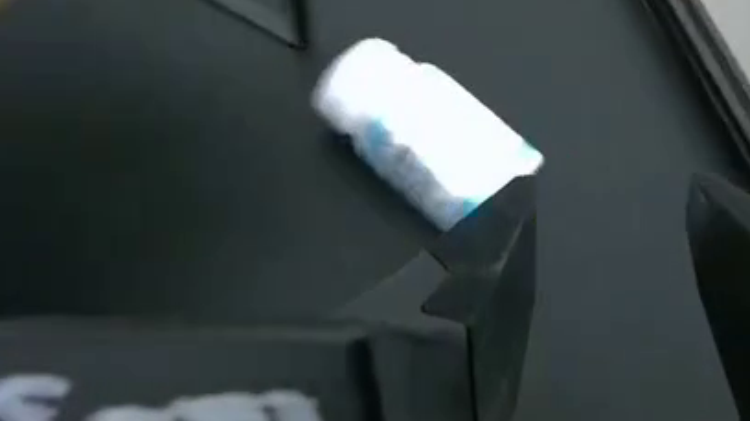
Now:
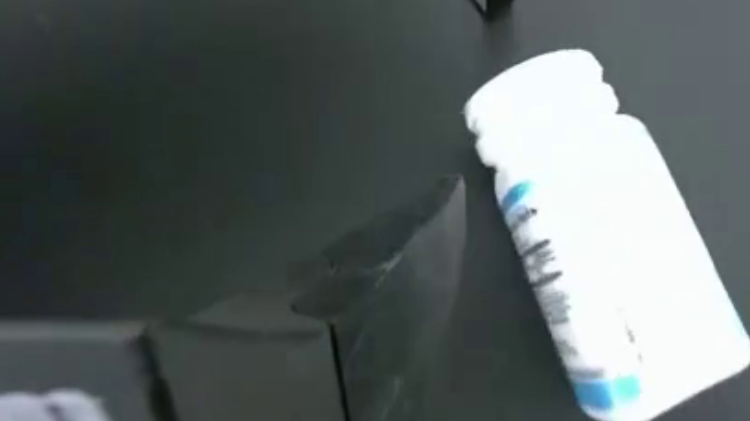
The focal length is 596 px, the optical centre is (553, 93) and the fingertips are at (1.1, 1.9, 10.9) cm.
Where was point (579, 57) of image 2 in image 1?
[379, 42]
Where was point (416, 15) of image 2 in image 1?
[243, 65]
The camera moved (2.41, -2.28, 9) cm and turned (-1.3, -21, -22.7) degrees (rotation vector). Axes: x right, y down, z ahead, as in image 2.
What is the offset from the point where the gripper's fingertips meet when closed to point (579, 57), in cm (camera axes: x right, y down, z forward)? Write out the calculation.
In image 1: (379, 42)
Lens distortion: small
Without the rotation = (379, 42) rotated by (1.3, 21, 22.7) degrees = (631, 11)
Parallax in x = 631 − 579 = 52 px
Pixels from centre = 631 − 553 = 78 px
Depth = (focal length × move right − pixels from centre × move ahead) ÷ parallax = (596 × 2.41 − 78 × 9) ÷ 52 = (1436.36 − 702) ÷ 52 = 734.36 ÷ 52 = 14.1 cm
Right of the camera = (x − centre x) × depth ÷ focal length = (579 − 553) × 14.1 ÷ 596 = 0.6 cm
Down from the camera = (y − centre y) × depth ÷ focal length = (57 − 93) × 14.1 ÷ 596 = -0.9 cm
From the fingertips = (right, down, depth) − fingertips = (0.6, -0.9, 14.1) − (1.1, 1.9, 10.9) = (-0.5, -2.8, 3.2) cm
Would closing now pinch that exact spot? no
